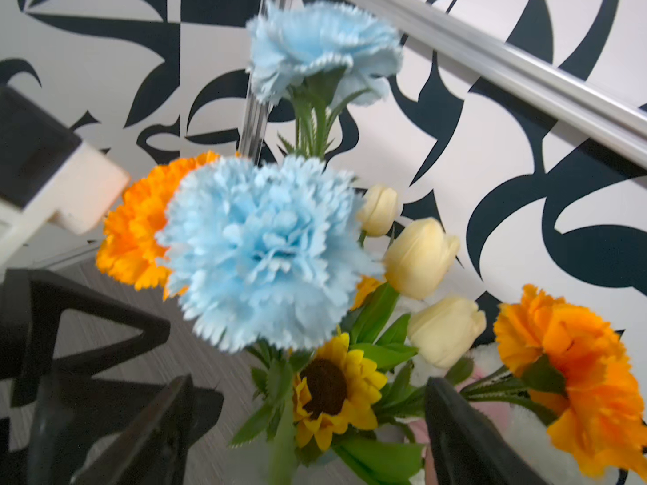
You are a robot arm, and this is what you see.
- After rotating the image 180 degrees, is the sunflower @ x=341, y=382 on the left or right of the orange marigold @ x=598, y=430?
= right
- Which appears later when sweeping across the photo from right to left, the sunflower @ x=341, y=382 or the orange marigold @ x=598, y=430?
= the sunflower
